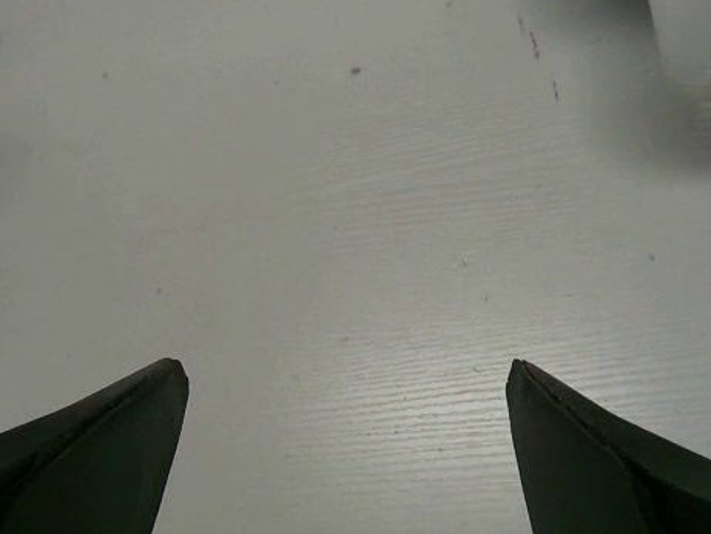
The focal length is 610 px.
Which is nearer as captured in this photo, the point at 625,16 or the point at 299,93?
the point at 625,16

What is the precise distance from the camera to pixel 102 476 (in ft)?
0.34

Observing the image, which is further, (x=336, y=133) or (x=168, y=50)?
(x=168, y=50)

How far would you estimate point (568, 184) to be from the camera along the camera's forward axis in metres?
0.32

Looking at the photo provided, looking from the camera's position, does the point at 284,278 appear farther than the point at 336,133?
No

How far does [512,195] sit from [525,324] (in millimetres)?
74

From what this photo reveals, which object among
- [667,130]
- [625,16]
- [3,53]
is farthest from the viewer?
[3,53]

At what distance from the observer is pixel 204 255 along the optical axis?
37.3 centimetres

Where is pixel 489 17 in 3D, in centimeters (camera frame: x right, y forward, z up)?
(8.3, 38.0, 15.3)

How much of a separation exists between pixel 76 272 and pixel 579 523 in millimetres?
378

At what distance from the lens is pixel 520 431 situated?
0.14m

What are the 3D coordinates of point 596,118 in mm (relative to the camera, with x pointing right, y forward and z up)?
(130, 328, 80)

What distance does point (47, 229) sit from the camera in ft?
1.40

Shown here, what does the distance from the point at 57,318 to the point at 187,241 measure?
0.10 metres

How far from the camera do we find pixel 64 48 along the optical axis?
1.662 feet

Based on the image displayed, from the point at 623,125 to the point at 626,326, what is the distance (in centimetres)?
11.2

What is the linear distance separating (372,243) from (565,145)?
0.382 feet

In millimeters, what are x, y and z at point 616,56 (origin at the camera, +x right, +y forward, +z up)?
(146, 340, 117)

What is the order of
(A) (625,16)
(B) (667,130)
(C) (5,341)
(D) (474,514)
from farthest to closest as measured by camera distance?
1. (C) (5,341)
2. (A) (625,16)
3. (B) (667,130)
4. (D) (474,514)

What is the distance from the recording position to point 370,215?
1.140ft

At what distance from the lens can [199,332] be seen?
351 millimetres

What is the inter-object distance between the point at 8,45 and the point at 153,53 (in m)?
0.16

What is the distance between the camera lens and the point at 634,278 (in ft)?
0.94
